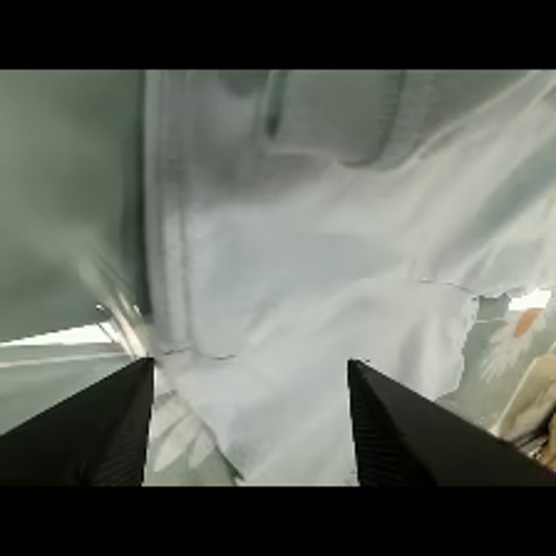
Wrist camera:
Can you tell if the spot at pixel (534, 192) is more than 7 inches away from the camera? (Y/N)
Y
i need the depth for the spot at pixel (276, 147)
around 7.2 inches
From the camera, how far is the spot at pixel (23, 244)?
around 5.7 inches
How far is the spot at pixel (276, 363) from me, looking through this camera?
around 9.8 inches
